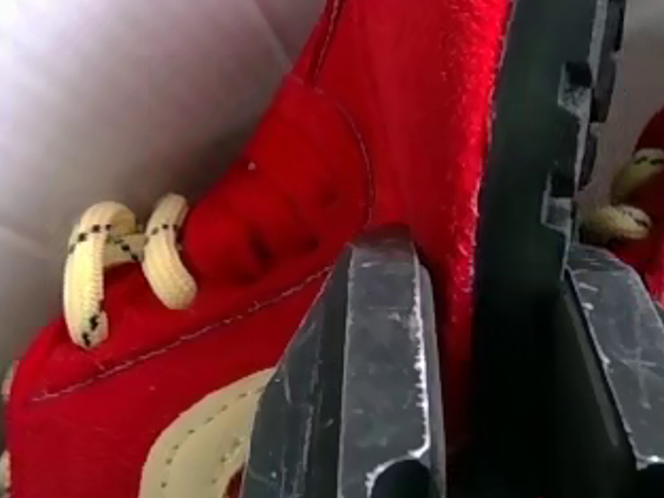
Measured in 3D, the distance from the spot at pixel (463, 321) to the spot at pixel (395, 318) is 10 millimeters.
Measured in 3D, the distance from the spot at pixel (329, 395) to the spot at pixel (295, 219) is 62 millimeters.
Measured in 3D, the distance from the spot at pixel (113, 263) to the spot at pixel (261, 208) is 31 millimeters.
Comparing how far the spot at pixel (113, 263) and the spot at pixel (463, 321) are from the camera, the nearer is the spot at pixel (463, 321).
For the spot at pixel (261, 208) versus the spot at pixel (395, 318), the deeper object is the spot at pixel (261, 208).
The picture puts the spot at pixel (295, 219) at a depth of 127 millimeters.
The spot at pixel (469, 225) lies at roughly 82 millimeters from the camera.
The range from the camera to the spot at pixel (329, 395) is 68 millimeters.
